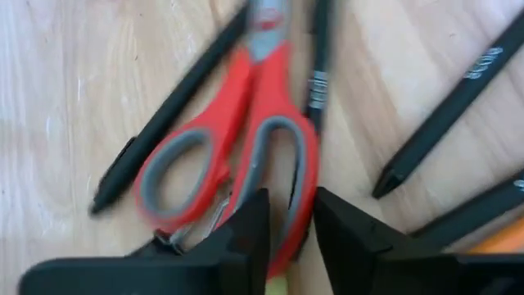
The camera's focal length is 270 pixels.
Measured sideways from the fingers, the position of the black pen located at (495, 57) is 78 millimetres to the right.
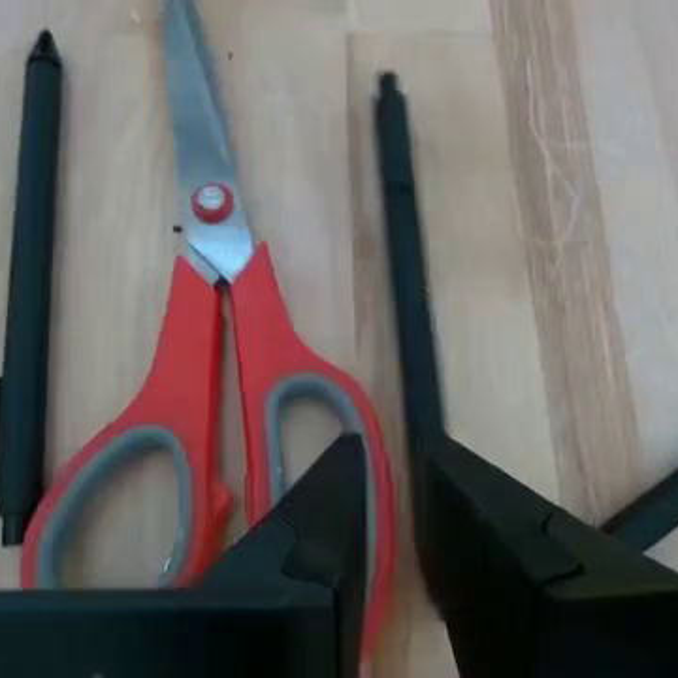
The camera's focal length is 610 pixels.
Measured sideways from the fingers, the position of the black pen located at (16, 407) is 82 millimetres to the left.
